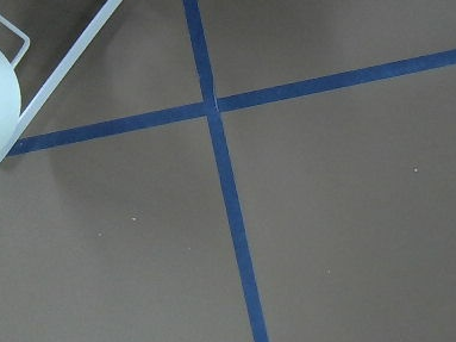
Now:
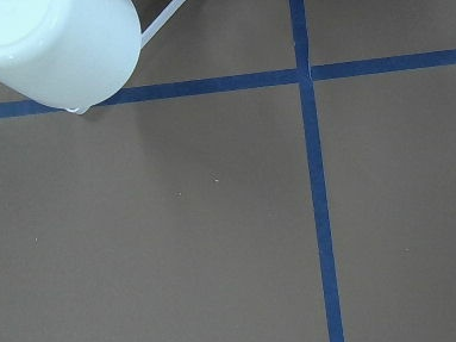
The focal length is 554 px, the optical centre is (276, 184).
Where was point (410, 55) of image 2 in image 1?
[315, 79]
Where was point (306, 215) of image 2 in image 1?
[225, 246]
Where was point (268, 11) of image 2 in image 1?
[170, 47]
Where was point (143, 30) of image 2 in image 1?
[50, 77]
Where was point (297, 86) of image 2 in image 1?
[205, 119]
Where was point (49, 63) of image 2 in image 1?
out of view
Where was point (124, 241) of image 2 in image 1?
[49, 285]
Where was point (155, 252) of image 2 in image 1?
[79, 293]
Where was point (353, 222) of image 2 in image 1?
[272, 249]
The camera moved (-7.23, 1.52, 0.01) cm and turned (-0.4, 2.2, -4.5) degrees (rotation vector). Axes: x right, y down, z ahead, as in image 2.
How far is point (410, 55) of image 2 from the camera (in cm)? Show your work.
In image 1: (315, 79)
Lens distortion: small
Corrected for the turn = (315, 79) rotated by (0.4, -2.2, 4.5) degrees = (302, 78)
Disparity in x = 302 - 410 = -108 px
Pixels from centre = 302 - 276 = 26 px
Depth = (focal length * move right - pixels from centre * move ahead) / disparity = (554 * (-7.23) - 26 * 0.01) / (-108) = (-4005.42 - 0.26) / (-108) = -4005.68 / (-108) = 37.1 cm
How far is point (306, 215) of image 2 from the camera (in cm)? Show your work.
In image 1: (225, 246)
Lens distortion: small
Corrected for the turn = (225, 246) rotated by (0.4, -2.2, 4.5) degrees = (199, 237)
Disparity in x = 199 - 306 = -107 px
Pixels from centre = 199 - 276 = -77 px
Depth = (focal length * move right - pixels from centre * move ahead) / disparity = (554 * (-7.23) - (-77) * 0.01) / (-107) = (-4005.42 - (-0.77)) / (-107) = -4004.65 / (-107) = 37.4 cm
